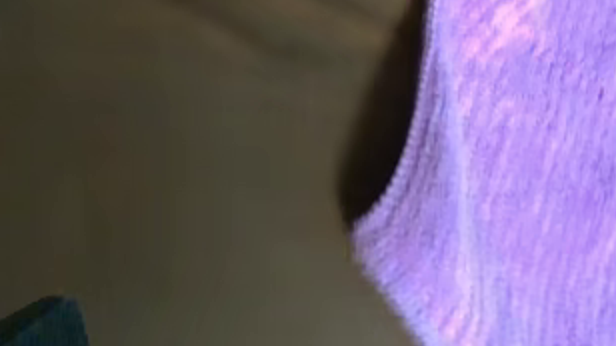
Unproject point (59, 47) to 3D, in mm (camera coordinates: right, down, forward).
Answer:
(-57, -29, 153)

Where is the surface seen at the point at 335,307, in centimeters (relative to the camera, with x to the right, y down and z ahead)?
(0.8, 3.8, 19.3)

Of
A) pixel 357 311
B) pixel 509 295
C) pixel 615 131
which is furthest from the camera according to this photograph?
pixel 615 131

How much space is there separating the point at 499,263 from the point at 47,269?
142 millimetres

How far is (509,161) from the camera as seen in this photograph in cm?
22.6

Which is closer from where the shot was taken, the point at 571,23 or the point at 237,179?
the point at 237,179

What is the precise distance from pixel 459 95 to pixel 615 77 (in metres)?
0.086

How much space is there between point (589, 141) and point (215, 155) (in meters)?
0.153

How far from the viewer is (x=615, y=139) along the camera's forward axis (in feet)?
0.829

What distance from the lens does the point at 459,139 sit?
21.0cm

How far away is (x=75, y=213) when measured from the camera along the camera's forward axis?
0.517ft

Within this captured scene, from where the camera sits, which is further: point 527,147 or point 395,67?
point 527,147

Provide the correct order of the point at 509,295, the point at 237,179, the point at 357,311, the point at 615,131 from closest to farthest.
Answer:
the point at 237,179 < the point at 357,311 < the point at 509,295 < the point at 615,131

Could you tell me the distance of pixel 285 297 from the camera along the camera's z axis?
0.185 m

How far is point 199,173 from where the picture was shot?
0.171 meters

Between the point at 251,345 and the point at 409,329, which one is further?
the point at 409,329

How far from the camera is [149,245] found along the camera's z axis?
0.545 ft

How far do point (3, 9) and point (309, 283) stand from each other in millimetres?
104

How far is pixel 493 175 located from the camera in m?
0.222

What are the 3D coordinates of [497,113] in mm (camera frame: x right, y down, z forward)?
(66, -21, 221)

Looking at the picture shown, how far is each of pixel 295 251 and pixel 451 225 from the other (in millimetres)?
54

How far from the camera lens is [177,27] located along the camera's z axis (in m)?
0.166

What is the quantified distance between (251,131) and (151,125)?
0.087 feet
